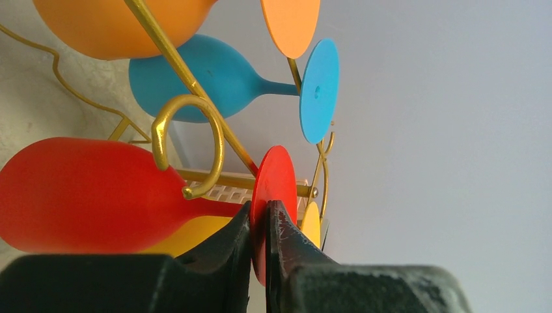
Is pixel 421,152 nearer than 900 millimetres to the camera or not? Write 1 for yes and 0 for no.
1
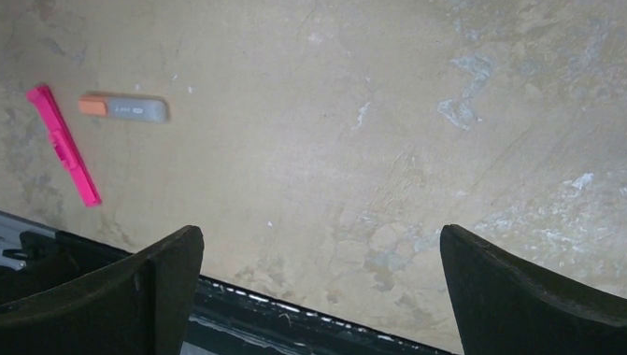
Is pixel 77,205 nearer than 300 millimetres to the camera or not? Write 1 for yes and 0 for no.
0
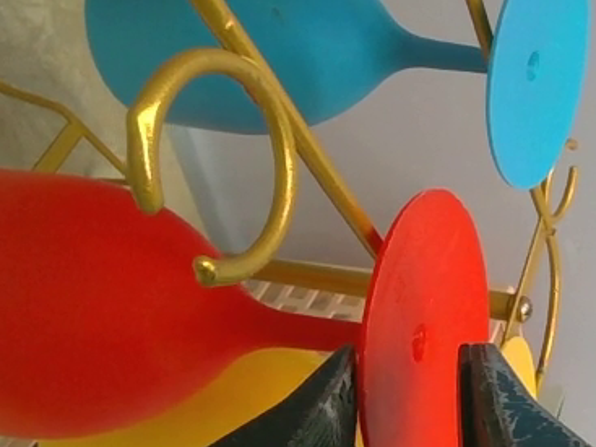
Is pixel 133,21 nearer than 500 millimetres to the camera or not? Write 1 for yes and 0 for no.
1
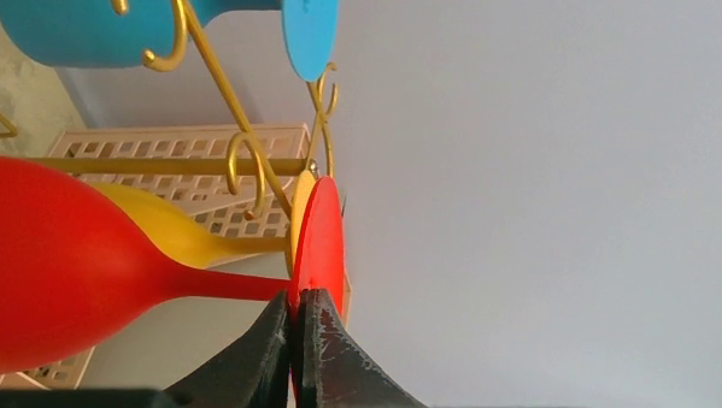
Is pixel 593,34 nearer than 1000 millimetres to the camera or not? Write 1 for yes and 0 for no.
1
